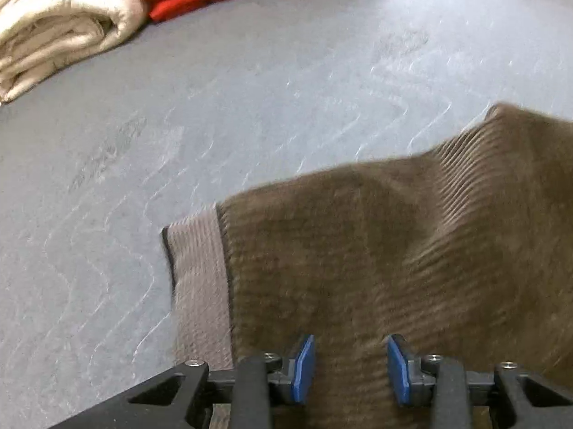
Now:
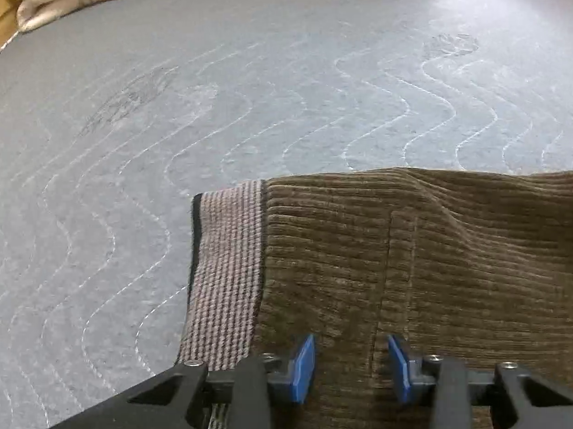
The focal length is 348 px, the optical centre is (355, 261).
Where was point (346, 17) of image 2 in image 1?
[297, 37]
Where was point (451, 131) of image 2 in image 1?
[404, 126]
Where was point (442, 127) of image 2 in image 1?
[395, 124]
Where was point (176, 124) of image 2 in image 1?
[149, 169]
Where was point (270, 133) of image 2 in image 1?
[232, 162]
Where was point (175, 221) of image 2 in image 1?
[156, 256]
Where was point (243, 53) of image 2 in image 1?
[203, 91]
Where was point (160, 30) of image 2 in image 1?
[128, 83]
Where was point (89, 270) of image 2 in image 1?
[88, 311]
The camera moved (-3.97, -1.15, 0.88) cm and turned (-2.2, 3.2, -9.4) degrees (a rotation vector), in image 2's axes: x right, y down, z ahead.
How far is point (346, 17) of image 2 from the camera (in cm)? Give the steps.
Match in image 1: (297, 37)
Lens distortion: too large to triangulate
Estimated depth ≈ 40.3 cm
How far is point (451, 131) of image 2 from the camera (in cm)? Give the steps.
Match in image 1: (404, 126)
Lens distortion: too large to triangulate
Estimated depth ≈ 30.9 cm
